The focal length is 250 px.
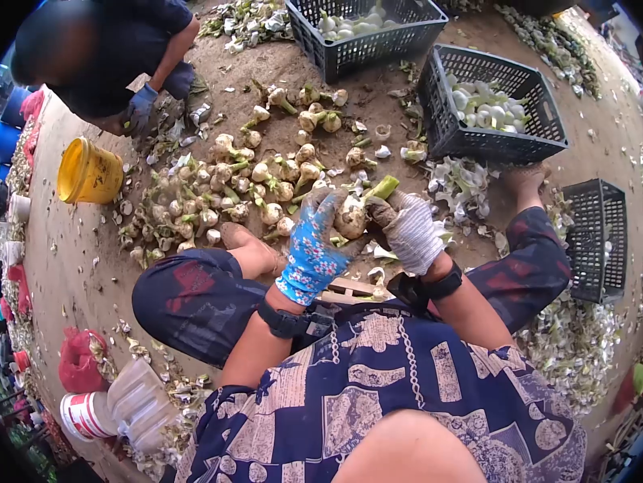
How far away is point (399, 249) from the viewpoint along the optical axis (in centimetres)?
28.5

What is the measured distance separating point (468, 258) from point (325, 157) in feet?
1.76

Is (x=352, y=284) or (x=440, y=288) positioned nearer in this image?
(x=440, y=288)

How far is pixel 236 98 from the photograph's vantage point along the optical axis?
0.73 meters

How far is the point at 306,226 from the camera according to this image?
291 millimetres

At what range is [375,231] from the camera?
0.32 m

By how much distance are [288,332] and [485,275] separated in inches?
15.85

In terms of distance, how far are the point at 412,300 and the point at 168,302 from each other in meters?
0.34

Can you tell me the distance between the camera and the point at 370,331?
0.931 ft

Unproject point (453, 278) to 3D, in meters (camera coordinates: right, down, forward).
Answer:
(0.166, 0.046, 0.277)

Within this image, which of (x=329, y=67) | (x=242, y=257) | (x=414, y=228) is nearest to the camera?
(x=414, y=228)

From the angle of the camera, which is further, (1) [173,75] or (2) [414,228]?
(1) [173,75]

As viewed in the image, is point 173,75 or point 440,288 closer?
point 440,288

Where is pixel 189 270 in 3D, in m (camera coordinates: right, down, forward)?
(-0.193, 0.041, 0.323)

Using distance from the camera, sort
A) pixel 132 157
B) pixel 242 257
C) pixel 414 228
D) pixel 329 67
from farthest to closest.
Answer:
1. pixel 132 157
2. pixel 329 67
3. pixel 242 257
4. pixel 414 228

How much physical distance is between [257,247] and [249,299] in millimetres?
258

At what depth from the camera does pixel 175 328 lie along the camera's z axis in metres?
0.28

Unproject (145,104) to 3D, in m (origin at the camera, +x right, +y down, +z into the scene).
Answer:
(-0.488, -0.377, 0.474)

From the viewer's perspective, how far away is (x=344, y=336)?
30.2cm

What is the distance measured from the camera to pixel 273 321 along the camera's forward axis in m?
0.30

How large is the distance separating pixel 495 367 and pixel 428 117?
2.330ft

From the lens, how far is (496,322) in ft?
0.88

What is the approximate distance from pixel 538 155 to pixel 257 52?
107.0cm
